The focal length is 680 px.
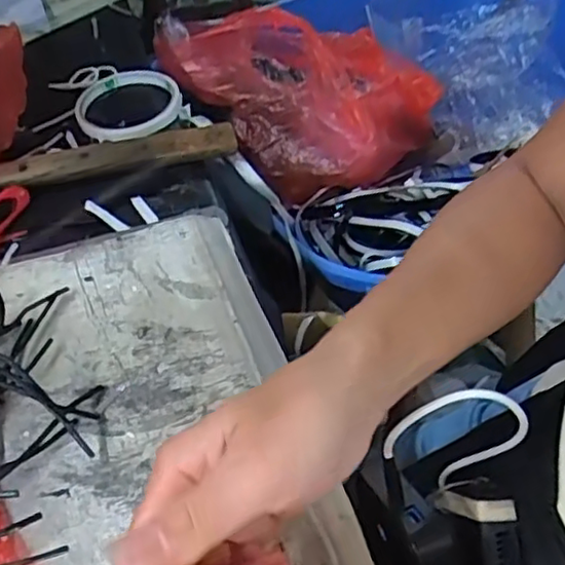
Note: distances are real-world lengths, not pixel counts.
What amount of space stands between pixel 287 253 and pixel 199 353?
8.15 inches

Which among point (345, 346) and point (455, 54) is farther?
point (455, 54)

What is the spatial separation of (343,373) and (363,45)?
0.614 m

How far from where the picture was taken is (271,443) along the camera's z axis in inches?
9.09

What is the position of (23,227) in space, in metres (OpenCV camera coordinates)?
(-0.180, -0.038, 0.470)

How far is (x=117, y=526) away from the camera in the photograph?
1.001 ft

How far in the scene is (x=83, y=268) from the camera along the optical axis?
412 mm

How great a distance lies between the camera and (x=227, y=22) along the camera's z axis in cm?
70.7

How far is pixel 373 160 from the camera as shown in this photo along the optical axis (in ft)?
2.365

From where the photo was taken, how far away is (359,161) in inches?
27.66

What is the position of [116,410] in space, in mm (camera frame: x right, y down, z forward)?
(-85, 66, 345)

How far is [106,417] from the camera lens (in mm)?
343

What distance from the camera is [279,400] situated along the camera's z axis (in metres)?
0.245

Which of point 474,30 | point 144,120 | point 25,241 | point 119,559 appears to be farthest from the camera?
point 474,30

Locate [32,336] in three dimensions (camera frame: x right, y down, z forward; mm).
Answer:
(-138, 30, 373)

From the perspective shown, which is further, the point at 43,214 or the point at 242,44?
the point at 242,44

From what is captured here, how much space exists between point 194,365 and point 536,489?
18.8 cm

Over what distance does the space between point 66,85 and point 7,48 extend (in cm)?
13.2

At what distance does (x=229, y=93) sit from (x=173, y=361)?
1.372 feet

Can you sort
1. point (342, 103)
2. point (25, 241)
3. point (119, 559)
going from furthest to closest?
point (342, 103), point (25, 241), point (119, 559)

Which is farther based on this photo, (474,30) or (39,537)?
(474,30)

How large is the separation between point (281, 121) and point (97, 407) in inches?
17.18

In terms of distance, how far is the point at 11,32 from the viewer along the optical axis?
472mm
